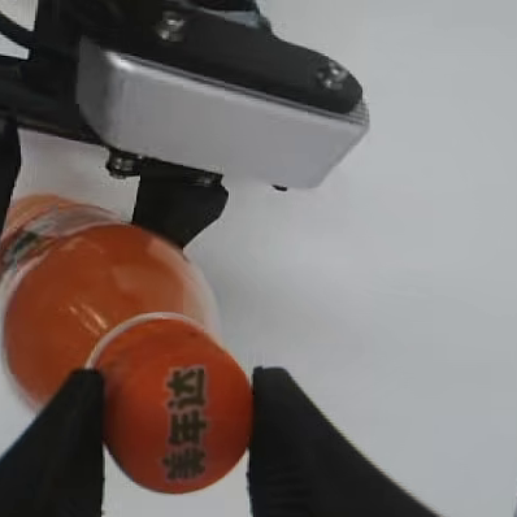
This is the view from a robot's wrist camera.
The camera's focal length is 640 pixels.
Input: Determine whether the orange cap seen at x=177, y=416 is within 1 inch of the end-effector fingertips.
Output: Yes.
